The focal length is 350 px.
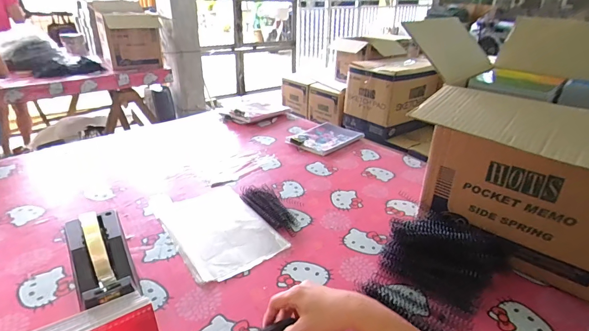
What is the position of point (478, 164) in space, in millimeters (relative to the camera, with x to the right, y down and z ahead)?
(316, -2, 599)

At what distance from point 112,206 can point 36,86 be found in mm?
1297

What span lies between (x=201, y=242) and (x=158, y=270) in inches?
3.66

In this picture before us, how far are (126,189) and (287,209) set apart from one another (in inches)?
15.39

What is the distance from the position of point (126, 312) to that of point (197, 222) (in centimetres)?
30.3

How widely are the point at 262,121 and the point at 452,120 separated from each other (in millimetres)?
816

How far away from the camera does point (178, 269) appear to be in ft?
1.96

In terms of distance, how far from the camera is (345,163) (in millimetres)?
987

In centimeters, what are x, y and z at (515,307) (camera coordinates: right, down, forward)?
(34.2, 22.1, 54.0)

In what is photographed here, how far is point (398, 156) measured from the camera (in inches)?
40.63

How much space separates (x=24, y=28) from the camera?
1952 millimetres

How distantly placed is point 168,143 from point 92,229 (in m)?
0.69

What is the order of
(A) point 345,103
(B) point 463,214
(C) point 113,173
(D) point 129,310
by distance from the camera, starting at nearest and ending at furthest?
(D) point 129,310, (B) point 463,214, (C) point 113,173, (A) point 345,103

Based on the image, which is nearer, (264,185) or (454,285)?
(454,285)

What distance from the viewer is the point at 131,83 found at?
6.510ft

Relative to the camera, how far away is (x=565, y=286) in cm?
56.6

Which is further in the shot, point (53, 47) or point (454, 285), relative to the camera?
point (53, 47)

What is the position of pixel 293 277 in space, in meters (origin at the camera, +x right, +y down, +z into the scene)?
(-0.001, 0.189, 0.586)

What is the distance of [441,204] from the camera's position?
0.67 m

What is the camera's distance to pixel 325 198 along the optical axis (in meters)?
0.81

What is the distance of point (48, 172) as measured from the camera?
89.7 cm

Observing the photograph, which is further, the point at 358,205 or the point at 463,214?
the point at 358,205

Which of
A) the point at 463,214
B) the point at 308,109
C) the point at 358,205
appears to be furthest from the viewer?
the point at 308,109
